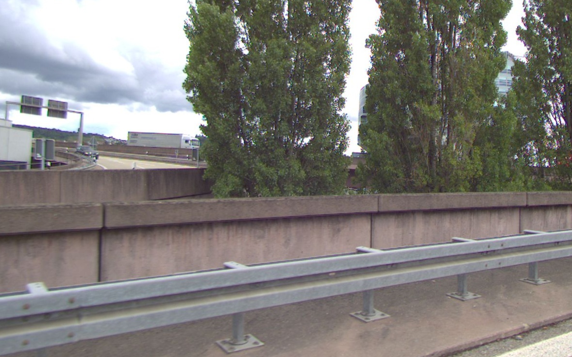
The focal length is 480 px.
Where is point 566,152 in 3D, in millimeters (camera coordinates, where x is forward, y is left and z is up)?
(24910, -15256, 1386)

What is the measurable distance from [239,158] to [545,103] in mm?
16294

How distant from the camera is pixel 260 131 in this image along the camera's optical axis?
14800 millimetres

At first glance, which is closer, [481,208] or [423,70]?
[481,208]

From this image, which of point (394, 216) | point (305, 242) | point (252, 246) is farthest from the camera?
point (394, 216)

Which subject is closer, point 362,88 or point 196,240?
point 196,240

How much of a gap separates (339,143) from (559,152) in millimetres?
12527

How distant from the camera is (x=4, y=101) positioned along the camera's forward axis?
7716cm

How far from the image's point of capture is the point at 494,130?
20004 mm

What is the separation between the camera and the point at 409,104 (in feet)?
64.7

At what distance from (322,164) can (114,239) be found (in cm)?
1225

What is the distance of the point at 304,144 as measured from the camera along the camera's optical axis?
15.8 meters

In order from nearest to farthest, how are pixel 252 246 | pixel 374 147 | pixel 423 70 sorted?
pixel 252 246 → pixel 423 70 → pixel 374 147

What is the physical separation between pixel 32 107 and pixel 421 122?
256ft

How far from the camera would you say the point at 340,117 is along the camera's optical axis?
54.7ft

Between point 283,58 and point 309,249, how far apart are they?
10.2 metres

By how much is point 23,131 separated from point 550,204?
6709cm

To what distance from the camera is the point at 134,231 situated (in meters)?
4.27

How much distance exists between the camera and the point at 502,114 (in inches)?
772

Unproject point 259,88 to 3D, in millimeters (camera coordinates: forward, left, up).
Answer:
(15152, 824, 2756)

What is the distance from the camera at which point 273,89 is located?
14.8 m

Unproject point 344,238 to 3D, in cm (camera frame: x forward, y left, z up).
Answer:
(550, -68, -67)

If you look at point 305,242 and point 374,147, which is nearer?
point 305,242
